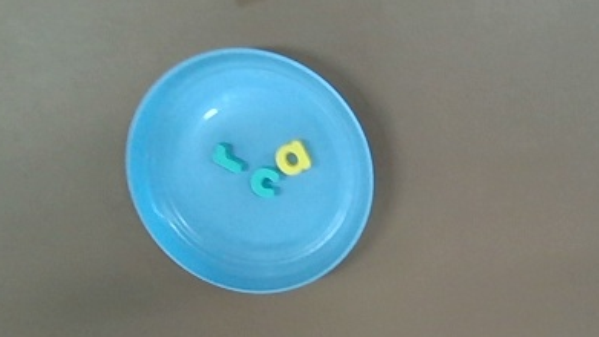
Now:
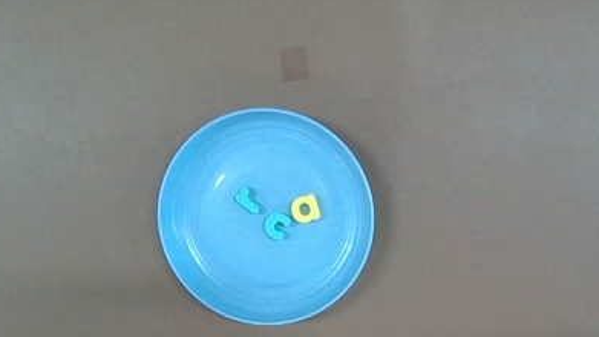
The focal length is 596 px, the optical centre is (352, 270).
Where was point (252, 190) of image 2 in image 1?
[228, 146]
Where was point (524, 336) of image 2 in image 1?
[565, 263]
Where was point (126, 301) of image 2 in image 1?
[124, 282]
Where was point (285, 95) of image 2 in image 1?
[243, 25]
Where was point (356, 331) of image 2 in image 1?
[372, 282]
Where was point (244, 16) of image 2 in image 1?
out of view
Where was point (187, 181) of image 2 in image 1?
[153, 148]
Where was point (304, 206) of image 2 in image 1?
[290, 155]
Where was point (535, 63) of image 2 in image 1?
out of view
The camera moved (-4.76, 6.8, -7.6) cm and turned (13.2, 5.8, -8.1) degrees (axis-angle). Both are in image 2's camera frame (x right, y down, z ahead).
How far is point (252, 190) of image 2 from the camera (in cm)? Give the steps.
Same point in image 1: (228, 146)
Lens distortion: small
Without the rotation = (228, 146) rotated by (-13.2, -5.8, 8.1) degrees = (177, 263)
Shift in x = 177 − 252 = -75 px
Pixels from centre = 177 − 352 = -175 px
Depth = (focal length × move right − pixels from centre × move ahead) / shift = (596 × (-4.76) − (-175) × (-7.6)) / (-75) = (-2836.96 − 1330) / (-75) = -4166.96 / (-75) = 55.6 cm
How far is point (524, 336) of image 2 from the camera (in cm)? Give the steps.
Same point in image 1: (565, 263)
Lens distortion: small
Without the rotation = (565, 263) rotated by (-13.2, -5.8, 8.1) degrees = (493, 426)
Shift in y = 426 − 336 = 90 px
Pixels from centre = 426 − 270 = 156 px
Depth = (focal length × move down − pixels from centre × move ahead) / shift = (596 × 6.8 − 156 × (-7.6)) / 90 = (4052.8 − (-1185.6)) / 90 = 5238.4 / 90 = 58.2 cm
